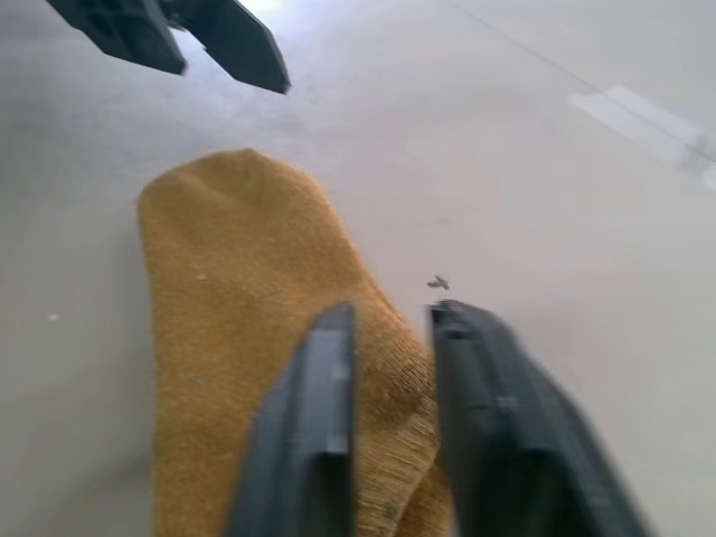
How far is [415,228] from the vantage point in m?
0.197

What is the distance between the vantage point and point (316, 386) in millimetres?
68

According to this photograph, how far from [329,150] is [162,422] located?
0.162 m

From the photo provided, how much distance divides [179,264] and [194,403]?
5.1cm

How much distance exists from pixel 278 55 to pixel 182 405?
0.552 ft

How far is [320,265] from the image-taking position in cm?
14.8

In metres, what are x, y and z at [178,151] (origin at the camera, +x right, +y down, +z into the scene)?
(-0.089, -0.060, 0.224)

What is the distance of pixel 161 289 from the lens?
13.8 centimetres

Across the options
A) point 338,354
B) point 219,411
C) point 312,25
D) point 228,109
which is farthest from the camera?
point 312,25

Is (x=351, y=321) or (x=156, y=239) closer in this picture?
(x=351, y=321)

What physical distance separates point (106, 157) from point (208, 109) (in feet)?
0.208

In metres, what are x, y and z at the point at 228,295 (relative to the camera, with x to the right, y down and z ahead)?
(-0.038, 0.009, 0.137)

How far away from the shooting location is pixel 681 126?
0.900ft

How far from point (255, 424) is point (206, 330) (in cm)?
6.9

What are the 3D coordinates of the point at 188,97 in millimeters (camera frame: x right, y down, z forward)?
(-96, -100, 255)

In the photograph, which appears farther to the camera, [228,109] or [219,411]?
[228,109]

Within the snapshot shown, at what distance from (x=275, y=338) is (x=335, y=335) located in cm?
5.0

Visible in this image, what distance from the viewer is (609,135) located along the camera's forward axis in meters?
0.262

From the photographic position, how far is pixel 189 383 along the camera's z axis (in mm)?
116

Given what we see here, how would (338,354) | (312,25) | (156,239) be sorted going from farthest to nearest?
(312,25) → (156,239) → (338,354)

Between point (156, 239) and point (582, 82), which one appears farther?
point (582, 82)

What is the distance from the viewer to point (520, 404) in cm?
6.4

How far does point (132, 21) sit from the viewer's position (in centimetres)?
15.1
